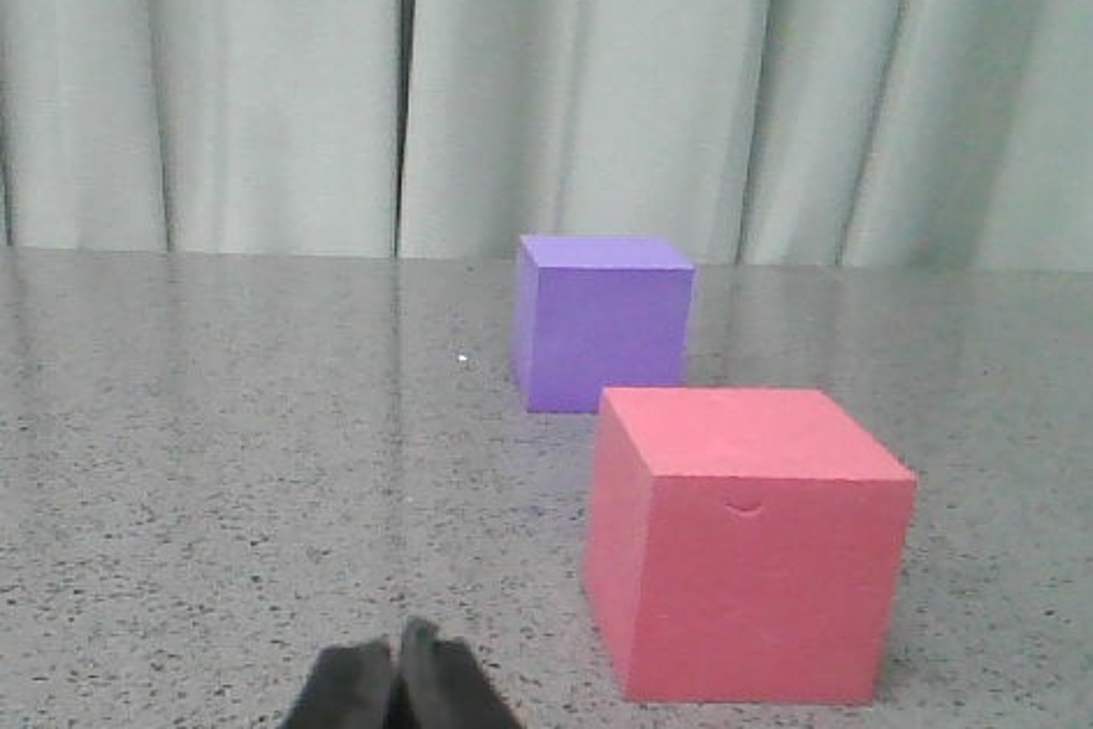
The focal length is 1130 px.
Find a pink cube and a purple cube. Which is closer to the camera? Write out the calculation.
Pink cube: pixel (748, 507), depth ≈ 25.8 cm
Purple cube: pixel (604, 298), depth ≈ 44.5 cm
Comparison: 25.8 < 44.5
Closer: pink cube
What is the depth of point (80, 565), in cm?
33.6
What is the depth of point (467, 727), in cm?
9.9
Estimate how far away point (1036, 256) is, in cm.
71.8
